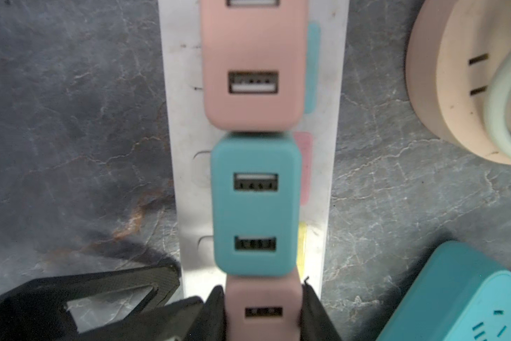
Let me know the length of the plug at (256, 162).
4.0 cm
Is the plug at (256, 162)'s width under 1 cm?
no
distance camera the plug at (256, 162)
6.5 cm
